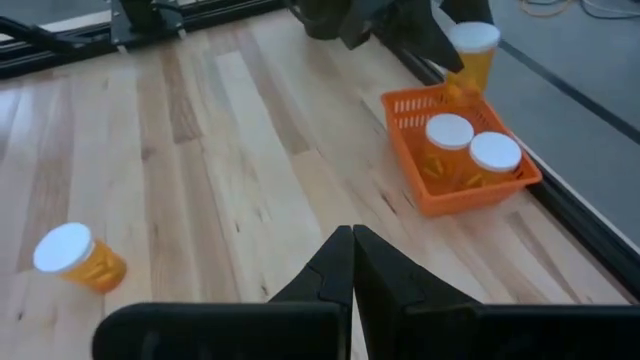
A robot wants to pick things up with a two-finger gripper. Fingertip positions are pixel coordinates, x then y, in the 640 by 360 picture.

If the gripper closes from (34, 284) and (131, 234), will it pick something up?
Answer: Yes

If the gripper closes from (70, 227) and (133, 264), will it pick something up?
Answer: Yes

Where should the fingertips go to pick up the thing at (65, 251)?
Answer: [[53, 294], [113, 231]]

